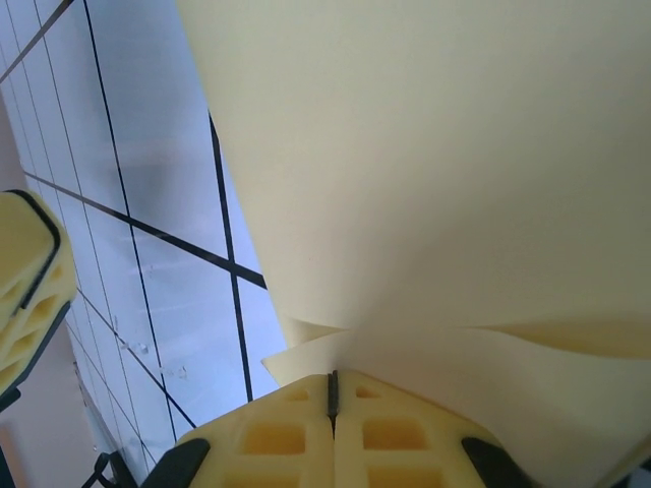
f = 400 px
For this image, determine the depth of pixel <169, 149>.
[A] 5.4 in [B] 1.0 in [C] 3.1 in [D] 1.7 in
[A] 5.4 in
Which is the closer of the two, pixel <78, 235> or pixel <37, 328>?
[A] pixel <78, 235> [B] pixel <37, 328>
[B] pixel <37, 328>
depth of pixel <420, 228>
[A] 1.7 in [B] 2.7 in
[B] 2.7 in
distance from camera to pixel <446, 421>?
[A] 2.7 in [B] 5.5 in
[A] 2.7 in
camera to pixel <99, 204> longer than camera to pixel <565, 108>?
[A] Yes [B] No
[A] Yes
